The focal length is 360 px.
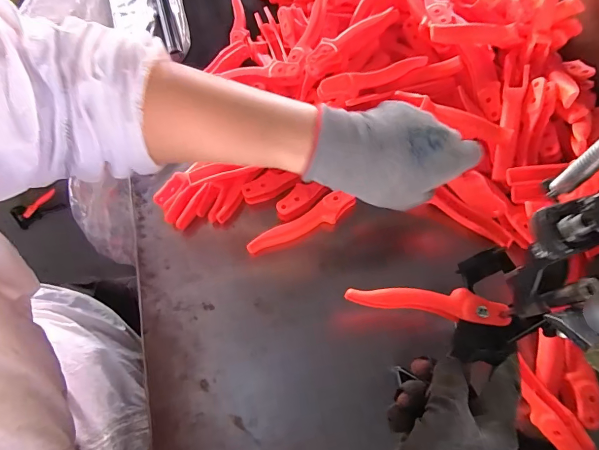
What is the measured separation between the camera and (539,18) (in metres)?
0.398

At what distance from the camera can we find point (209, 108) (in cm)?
25.1

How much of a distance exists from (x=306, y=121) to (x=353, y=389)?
0.236m

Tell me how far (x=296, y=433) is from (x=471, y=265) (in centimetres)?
20.8

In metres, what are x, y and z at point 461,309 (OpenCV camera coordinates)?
(0.130, 0.067, 0.287)

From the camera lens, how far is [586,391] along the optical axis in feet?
1.014

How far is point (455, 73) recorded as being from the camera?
40.4 centimetres

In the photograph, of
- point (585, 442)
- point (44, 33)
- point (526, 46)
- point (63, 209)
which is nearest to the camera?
point (44, 33)

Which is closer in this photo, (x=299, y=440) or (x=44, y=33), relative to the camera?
(x=44, y=33)

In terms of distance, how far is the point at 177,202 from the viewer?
15.42 inches

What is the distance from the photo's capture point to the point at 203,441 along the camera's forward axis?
315mm

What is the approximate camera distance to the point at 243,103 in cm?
25.2

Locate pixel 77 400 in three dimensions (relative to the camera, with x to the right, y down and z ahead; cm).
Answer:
(-18.3, 14.4, 29.6)

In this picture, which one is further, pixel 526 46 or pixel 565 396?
pixel 526 46

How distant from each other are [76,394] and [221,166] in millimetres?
246

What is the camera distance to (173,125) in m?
0.253

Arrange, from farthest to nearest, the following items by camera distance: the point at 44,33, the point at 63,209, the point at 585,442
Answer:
the point at 63,209 > the point at 585,442 > the point at 44,33

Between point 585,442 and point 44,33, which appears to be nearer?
point 44,33

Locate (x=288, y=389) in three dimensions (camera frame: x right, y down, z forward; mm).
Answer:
(-10, 151, 331)

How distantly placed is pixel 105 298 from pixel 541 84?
1.815ft

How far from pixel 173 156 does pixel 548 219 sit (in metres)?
0.249

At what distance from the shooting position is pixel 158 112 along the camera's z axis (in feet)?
0.815

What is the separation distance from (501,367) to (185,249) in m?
0.313
